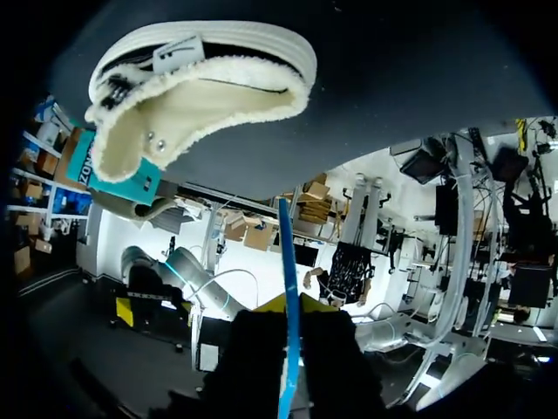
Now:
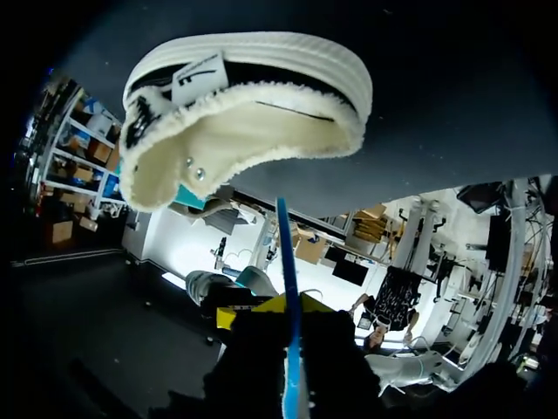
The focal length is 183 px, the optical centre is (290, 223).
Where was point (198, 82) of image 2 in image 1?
[178, 56]
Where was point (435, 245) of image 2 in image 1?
[383, 220]
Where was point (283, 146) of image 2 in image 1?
[239, 113]
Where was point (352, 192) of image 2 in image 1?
[296, 164]
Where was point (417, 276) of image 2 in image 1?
[367, 250]
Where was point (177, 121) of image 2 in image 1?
[161, 83]
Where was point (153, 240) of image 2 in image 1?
[104, 253]
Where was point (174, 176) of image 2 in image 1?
[138, 148]
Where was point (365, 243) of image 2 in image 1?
[312, 225]
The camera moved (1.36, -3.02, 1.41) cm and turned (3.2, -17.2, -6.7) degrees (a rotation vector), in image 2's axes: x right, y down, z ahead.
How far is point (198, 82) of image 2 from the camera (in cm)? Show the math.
In image 1: (178, 56)
Lens distortion: too large to triangulate
Depth: about 6.7 cm
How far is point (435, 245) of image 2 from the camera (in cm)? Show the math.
In image 1: (383, 220)
Lens distortion: too large to triangulate
Depth: about 222.5 cm
